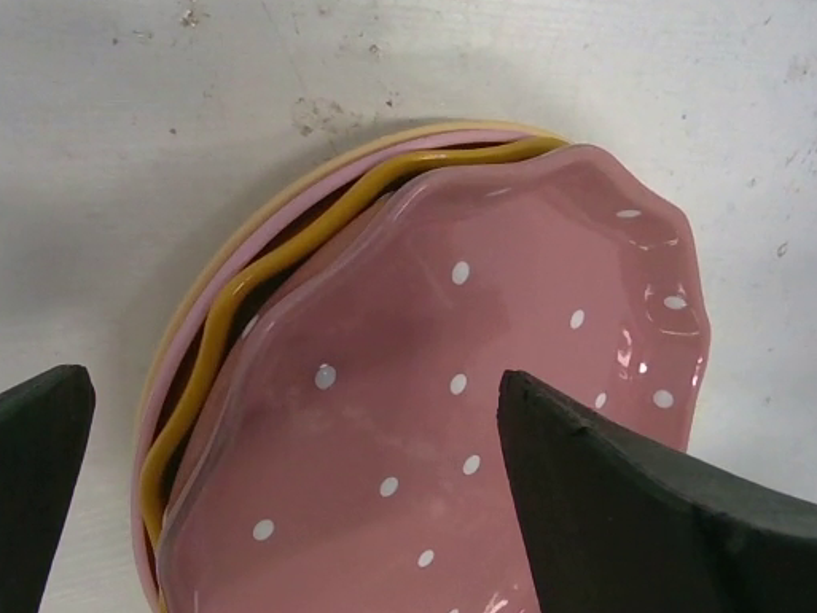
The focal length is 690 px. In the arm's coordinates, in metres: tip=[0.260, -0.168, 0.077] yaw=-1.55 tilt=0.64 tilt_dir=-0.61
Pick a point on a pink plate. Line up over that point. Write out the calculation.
Pink plate: at (346, 572)
Going straight down, the gripper lands at: (280, 366)
Offset right in the picture ≈ 0.020 m
Offset up in the picture ≈ -0.073 m
Picture right, in the arm's axes = (cos(yaw), sin(yaw)) = (cos(-1.55), sin(-1.55)) = (0.021, -1.000)
Picture up, in the arm's axes = (-sin(yaw), cos(yaw)) = (1.000, 0.021)
Move = offset right * picture right + offset up * picture up = 0.020 * (0.021, -1.000) + (-0.073) * (1.000, 0.021) = (-0.073, -0.022) m
Goal = tip + move = (0.260, -0.168) + (-0.073, -0.022) = (0.187, -0.190) m
Length of the move = sqrt((-0.073)^2 + (-0.022)^2) = 0.076 m
Lined up already (within 0.02 m)? 0.076 >= 0.02, so no
